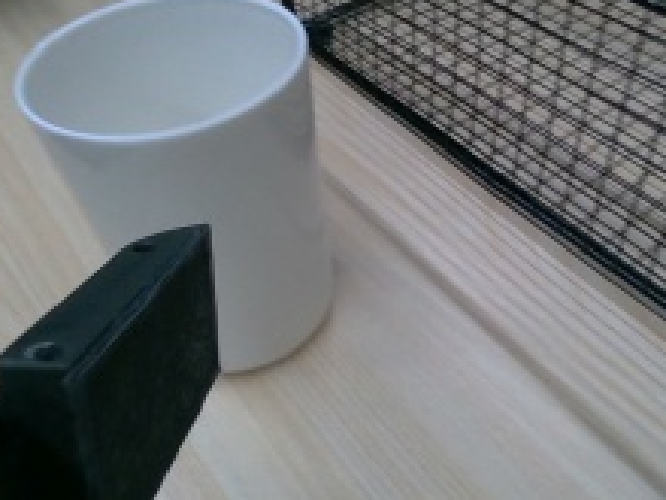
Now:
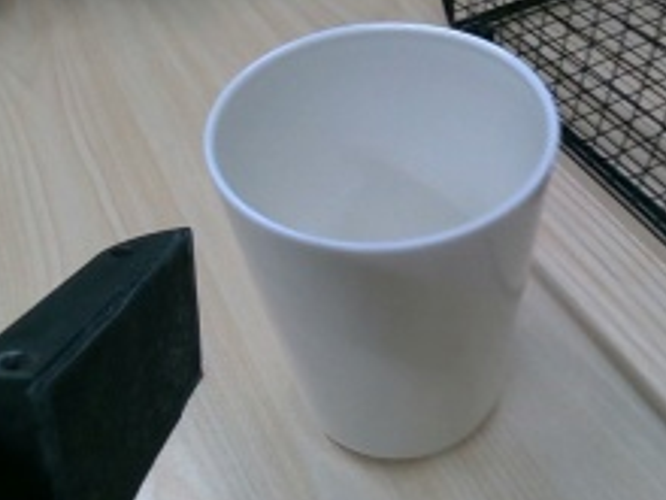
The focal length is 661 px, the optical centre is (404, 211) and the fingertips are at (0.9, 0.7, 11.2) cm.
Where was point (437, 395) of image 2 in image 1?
[270, 310]
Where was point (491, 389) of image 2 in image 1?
[321, 302]
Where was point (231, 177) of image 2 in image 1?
[47, 120]
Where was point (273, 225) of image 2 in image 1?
[102, 150]
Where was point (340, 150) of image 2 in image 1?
[158, 108]
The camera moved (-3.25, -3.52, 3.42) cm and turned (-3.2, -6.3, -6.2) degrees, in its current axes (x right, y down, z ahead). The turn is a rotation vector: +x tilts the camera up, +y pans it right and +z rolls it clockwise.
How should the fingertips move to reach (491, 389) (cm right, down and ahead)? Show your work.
Same point in image 1: (321, 302)
Lens distortion: small
With the camera's turn undone = (321, 302) rotated by (3.2, 6.3, 6.2) degrees = (387, 259)
Parallax in y = 259 - 389 = -130 px
Pixels from centre = 259 - 211 = 48 px
Depth = (focal length * move down - pixels from centre * move ahead) / parallax = (661 * (-3.52) - 48 * 3.42) / (-130) = (-2326.72 - 164.16) / (-130) = -2490.88 / (-130) = 19.2 cm
Right of the camera = (x - centre x) * depth / focal length = (491 - 404) * 19.2 / 661 = 2.5 cm
Down from the camera = (y - centre y) * depth / focal length = (389 - 211) * 19.2 / 661 = 5.2 cm
From the fingertips = (right, down, depth) - fingertips = (2.5, 5.2, 19.2) - (0.9, 0.7, 11.2) = (1.6, 4.5, 8.0) cm
Between the fingers? no
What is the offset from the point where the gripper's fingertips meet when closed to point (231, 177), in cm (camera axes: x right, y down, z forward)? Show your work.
Same point in image 1: (47, 120)
Lens distortion: small
With the camera's turn undone = (47, 120) rotated by (3.2, 6.3, 6.2) degrees = (146, 55)
Parallax in y = 55 - 177 = -122 px
Pixels from centre = 55 - 211 = -156 px
Depth = (focal length * move down - pixels from centre * move ahead) / parallax = (661 * (-3.52) - (-156) * 3.42) / (-122) = (-2326.72 - (-533.52)) / (-122) = -1793.2 / (-122) = 14.7 cm
Right of the camera = (x - centre x) * depth / focal length = (231 - 404) * 14.7 / 661 = -3.8 cm
Down from the camera = (y - centre y) * depth / focal length = (177 - 211) * 14.7 / 661 = -0.8 cm
From the fingertips = (right, down, depth) - fingertips = (-3.8, -0.8, 14.7) - (0.9, 0.7, 11.2) = (-4.7, -1.5, 3.5) cm
Between the fingers? no
